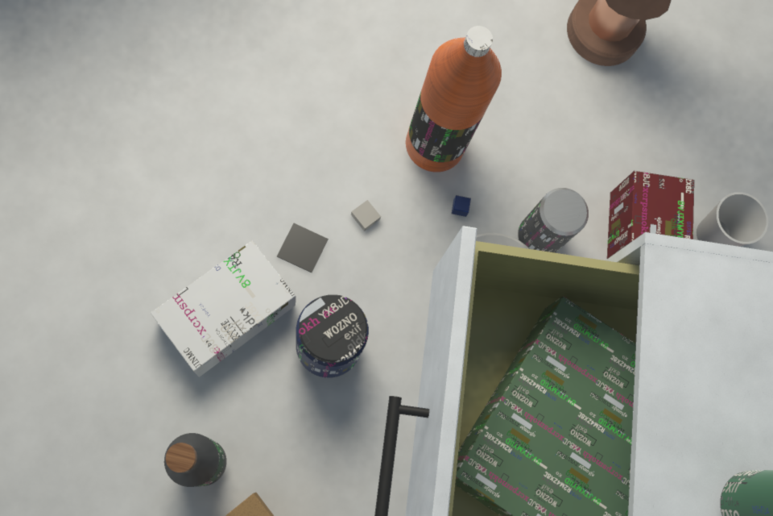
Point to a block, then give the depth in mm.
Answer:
[365, 215], 1196 mm

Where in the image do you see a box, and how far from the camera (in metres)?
[650,209], 1.158 metres

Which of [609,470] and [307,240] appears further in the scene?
[307,240]

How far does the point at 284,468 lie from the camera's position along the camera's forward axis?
3.651 feet

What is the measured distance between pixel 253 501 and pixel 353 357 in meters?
0.207

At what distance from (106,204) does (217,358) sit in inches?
10.78

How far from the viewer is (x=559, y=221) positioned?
110.9 cm

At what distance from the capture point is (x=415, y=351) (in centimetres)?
117.0

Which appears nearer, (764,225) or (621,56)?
(764,225)

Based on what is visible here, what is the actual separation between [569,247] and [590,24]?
1.129 feet

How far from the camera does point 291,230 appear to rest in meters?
1.191

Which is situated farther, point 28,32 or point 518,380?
point 28,32

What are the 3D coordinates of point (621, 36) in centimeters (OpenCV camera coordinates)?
(35.1, -33.0, 127.3)

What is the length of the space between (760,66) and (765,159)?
0.513ft

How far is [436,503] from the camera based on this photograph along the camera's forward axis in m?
0.635

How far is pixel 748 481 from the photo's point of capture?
61.6 centimetres

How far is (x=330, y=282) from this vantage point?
118.2cm

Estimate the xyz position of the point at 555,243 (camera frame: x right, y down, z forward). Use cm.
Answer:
(22.8, -1.9, 114.8)

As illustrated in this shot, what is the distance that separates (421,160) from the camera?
1.213 m
